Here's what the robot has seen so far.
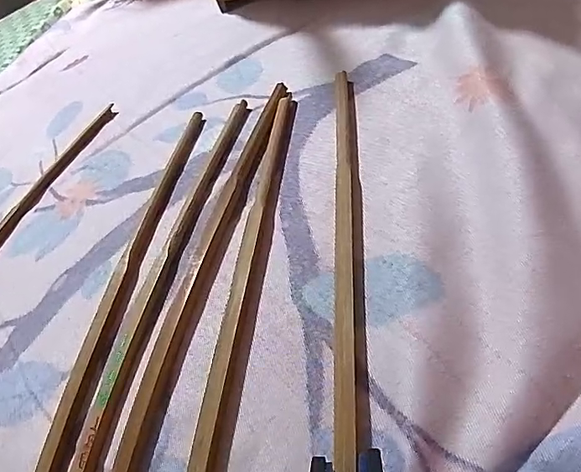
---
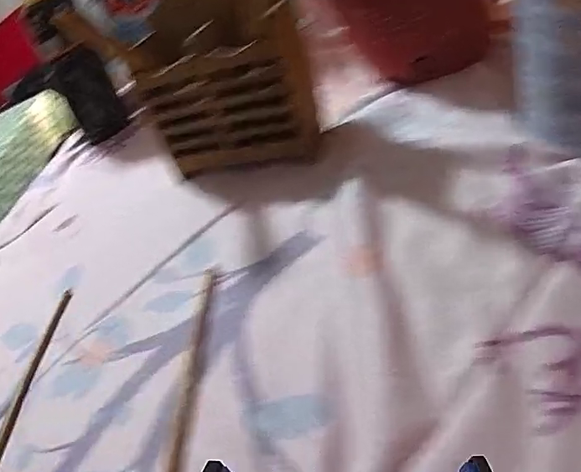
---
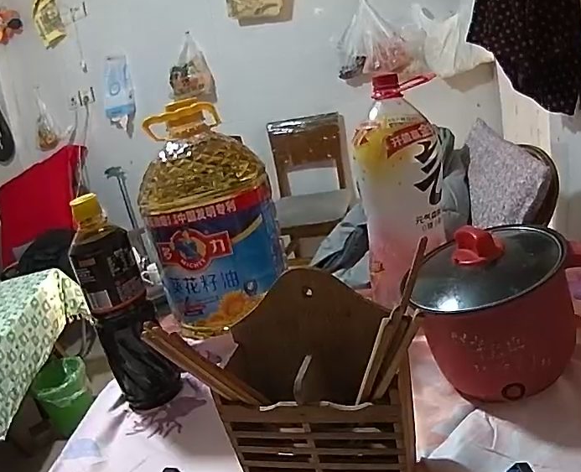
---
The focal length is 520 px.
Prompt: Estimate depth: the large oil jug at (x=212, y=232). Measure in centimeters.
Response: 61 cm

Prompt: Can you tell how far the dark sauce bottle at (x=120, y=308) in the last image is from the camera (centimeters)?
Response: 57 cm

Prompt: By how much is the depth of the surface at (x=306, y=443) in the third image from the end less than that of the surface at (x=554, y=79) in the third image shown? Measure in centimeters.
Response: 100 cm

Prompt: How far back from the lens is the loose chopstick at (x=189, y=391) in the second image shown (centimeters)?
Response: 29 cm

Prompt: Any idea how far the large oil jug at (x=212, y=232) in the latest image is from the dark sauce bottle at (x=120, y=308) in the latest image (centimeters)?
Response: 14 cm

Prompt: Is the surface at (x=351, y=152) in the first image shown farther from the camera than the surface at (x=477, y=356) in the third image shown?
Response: no

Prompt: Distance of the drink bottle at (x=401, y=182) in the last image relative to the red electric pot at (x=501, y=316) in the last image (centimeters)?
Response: 21 cm

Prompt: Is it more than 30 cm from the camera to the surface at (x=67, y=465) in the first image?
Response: no

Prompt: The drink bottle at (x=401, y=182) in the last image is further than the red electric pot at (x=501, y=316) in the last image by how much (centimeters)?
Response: 15 cm

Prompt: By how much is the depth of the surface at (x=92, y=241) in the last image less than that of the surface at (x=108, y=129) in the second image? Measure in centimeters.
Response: 12 cm

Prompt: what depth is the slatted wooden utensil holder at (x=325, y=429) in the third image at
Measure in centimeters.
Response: 37 cm

